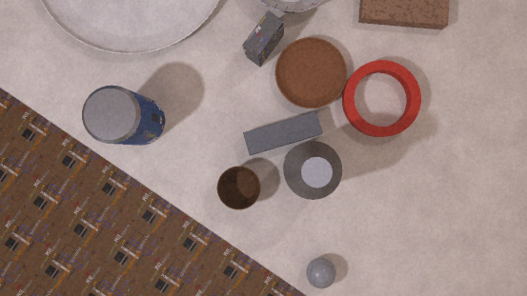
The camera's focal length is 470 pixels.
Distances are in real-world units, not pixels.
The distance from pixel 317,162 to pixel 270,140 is 0.167 m.
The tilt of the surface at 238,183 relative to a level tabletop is 0 deg.
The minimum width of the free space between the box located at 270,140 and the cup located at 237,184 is 0.016 m.
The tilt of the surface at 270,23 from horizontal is 0 deg.
